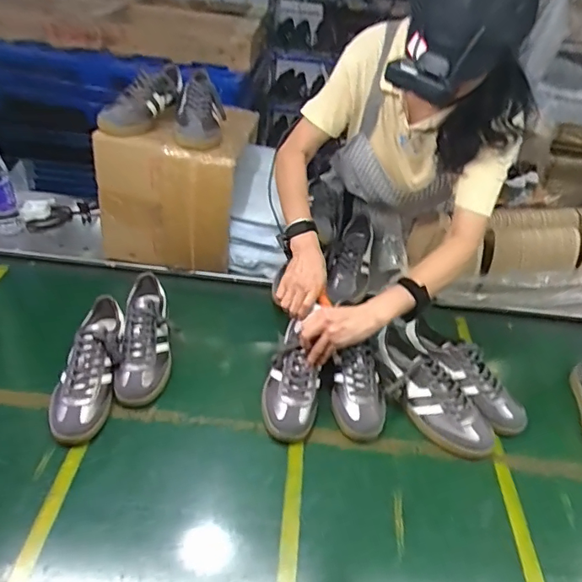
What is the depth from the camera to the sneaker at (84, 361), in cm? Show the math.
Edges: (114, 299), (65, 445)
True size parallel to the image plane ≈ 26.3 cm
Size in pixels = √((114 - 65)² + (445 - 299)²) = 154 px
Focal length ≈ 490 px
Distance = focal length · true size / size in pixels = 490 · 26.3 / 154 = 83.7 cm
